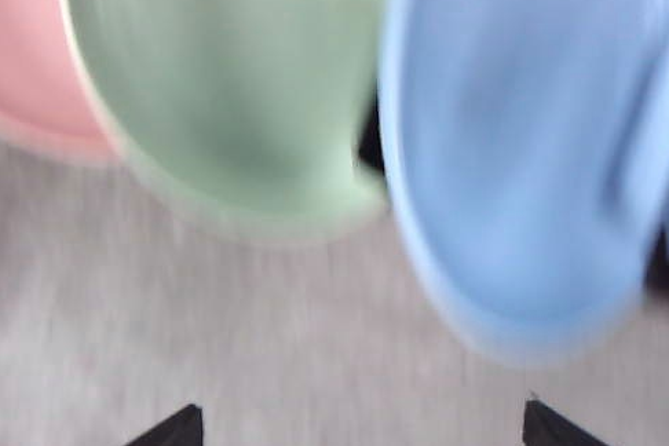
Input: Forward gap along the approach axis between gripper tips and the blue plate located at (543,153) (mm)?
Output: Approximately 141 mm.
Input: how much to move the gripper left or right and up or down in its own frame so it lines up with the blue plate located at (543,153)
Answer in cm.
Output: The gripper should go 7.1 cm right and 2.8 cm up.
